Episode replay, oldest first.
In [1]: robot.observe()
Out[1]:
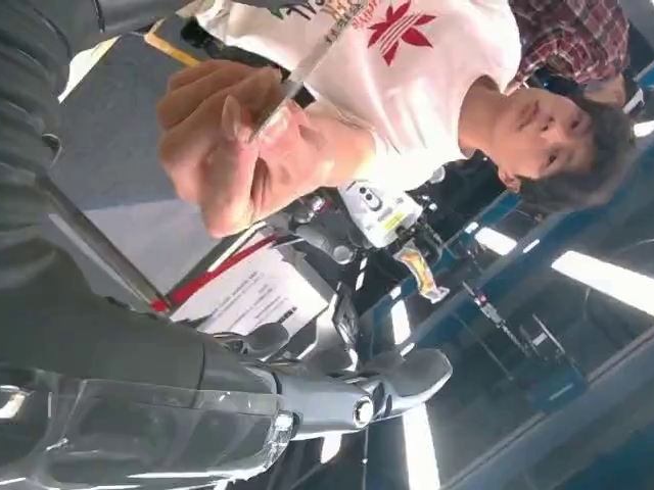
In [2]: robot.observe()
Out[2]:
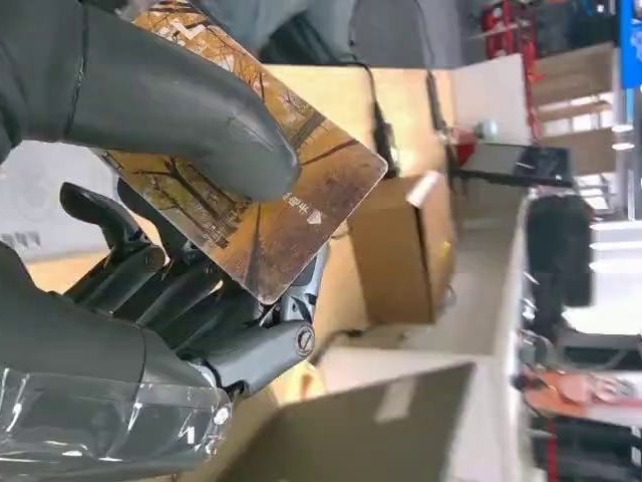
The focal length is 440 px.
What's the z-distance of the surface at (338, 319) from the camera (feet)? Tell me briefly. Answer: Roughly 2.3 feet from the viewpoint.
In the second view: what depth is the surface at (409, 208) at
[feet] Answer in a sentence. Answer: It's about 2.3 feet away.
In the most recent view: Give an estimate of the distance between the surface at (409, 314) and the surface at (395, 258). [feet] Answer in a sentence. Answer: It's about 0.3 feet.
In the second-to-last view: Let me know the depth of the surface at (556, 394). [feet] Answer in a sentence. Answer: Its depth is about 6.4 feet.
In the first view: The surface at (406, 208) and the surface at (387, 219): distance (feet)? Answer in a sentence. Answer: It comes to 0.3 feet.
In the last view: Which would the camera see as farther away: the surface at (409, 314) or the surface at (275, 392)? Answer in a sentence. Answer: The surface at (409, 314) is farther.
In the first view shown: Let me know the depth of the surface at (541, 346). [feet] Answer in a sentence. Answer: It's about 6.7 feet away.
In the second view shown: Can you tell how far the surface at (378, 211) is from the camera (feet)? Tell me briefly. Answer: Estimated at 2.3 feet.
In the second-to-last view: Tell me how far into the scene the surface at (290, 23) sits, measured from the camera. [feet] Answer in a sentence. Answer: The surface at (290, 23) sits about 2.7 feet away.
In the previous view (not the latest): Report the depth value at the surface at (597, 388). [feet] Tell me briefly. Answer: Somewhere near 7.2 feet.
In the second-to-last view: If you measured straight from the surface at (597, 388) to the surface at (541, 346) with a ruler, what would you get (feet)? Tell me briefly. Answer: Around 1.5 feet, point to point.
